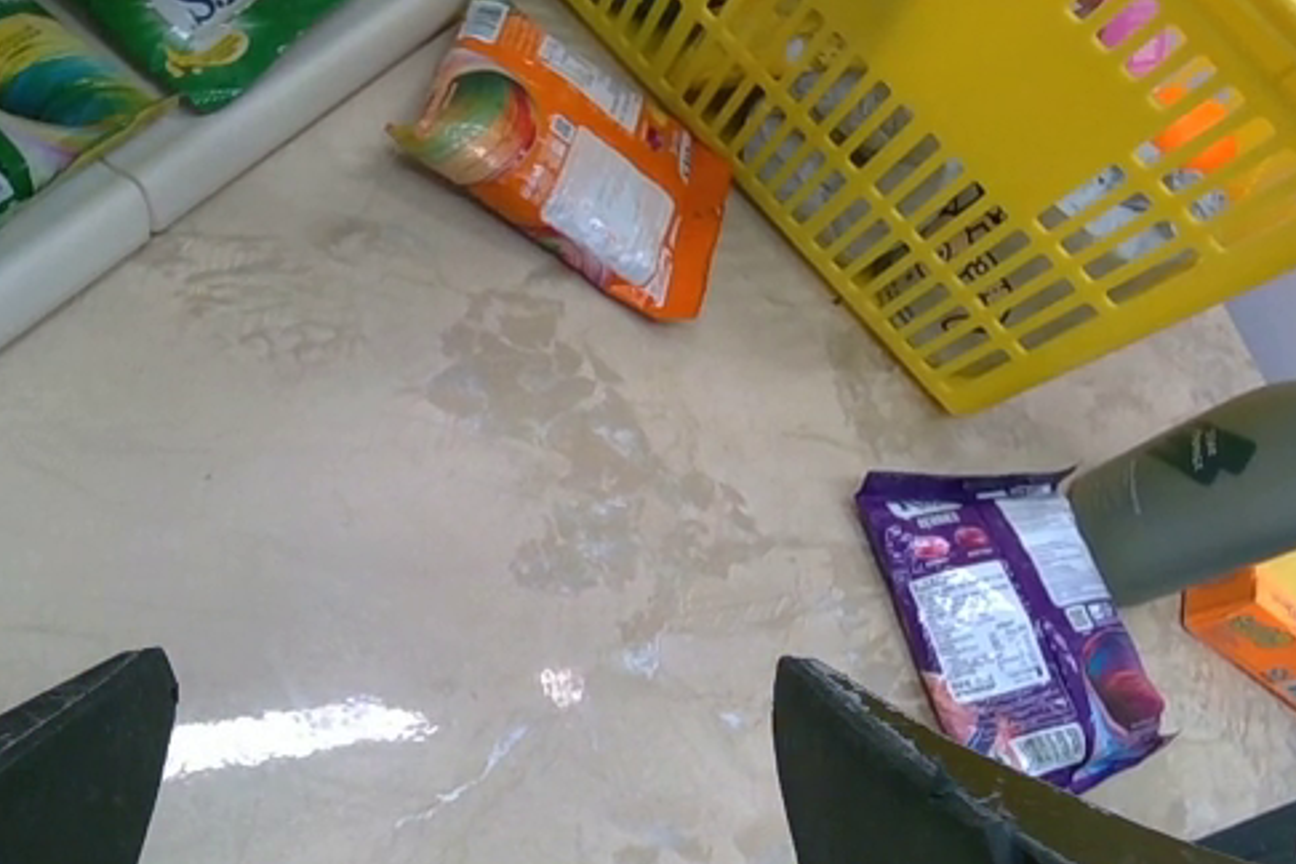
(1) What is the longest measurement of the orange bag at x=529, y=126? Tell me briefly.
Solution: Somewhere around 157 mm.
(2) Compute the depth of the purple bag at x=1028, y=660 in camera coordinates. Tell me briefly.
Solution: Estimated at 473 mm.
(3) How far back from the lens is the small orange box at x=1284, y=617? Tell me briefly.
Solution: It's 540 mm away.
